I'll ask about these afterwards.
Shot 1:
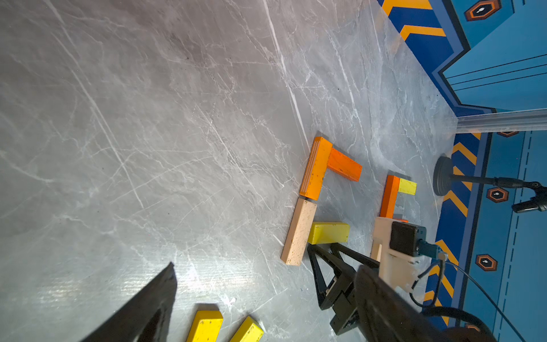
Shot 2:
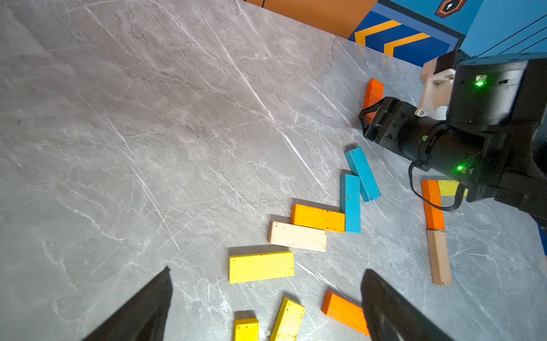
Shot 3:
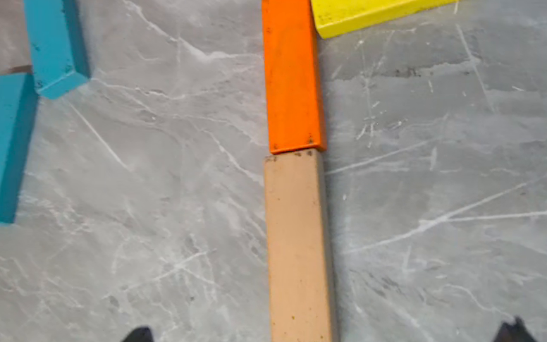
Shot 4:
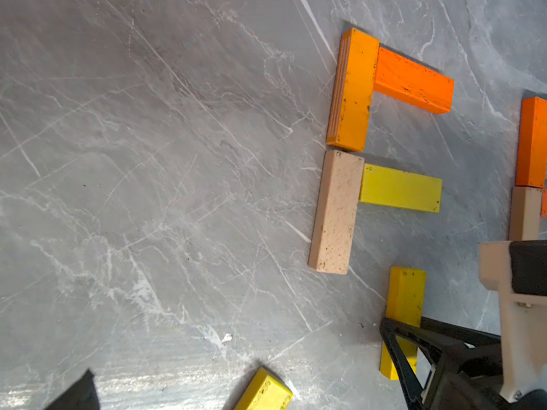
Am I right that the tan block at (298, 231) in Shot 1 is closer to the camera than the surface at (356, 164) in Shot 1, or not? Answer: Yes
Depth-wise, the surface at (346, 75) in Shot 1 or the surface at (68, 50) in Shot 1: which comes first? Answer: The surface at (68, 50) in Shot 1
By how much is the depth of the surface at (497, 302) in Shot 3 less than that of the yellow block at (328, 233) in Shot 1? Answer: 9.6 centimetres
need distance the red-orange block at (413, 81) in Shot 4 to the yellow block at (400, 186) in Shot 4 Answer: 8.6 centimetres
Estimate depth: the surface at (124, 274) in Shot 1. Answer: 18.0 centimetres
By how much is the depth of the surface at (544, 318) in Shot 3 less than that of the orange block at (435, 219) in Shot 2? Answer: 17.5 centimetres
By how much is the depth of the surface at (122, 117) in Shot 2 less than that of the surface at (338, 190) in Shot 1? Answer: 8.1 centimetres
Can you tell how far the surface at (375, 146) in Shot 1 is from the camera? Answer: 39.0 centimetres
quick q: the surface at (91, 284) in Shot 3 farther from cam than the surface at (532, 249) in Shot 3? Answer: Yes
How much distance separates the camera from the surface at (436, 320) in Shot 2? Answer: 35.4 centimetres
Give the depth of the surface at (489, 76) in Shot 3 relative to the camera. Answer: 23.5 centimetres
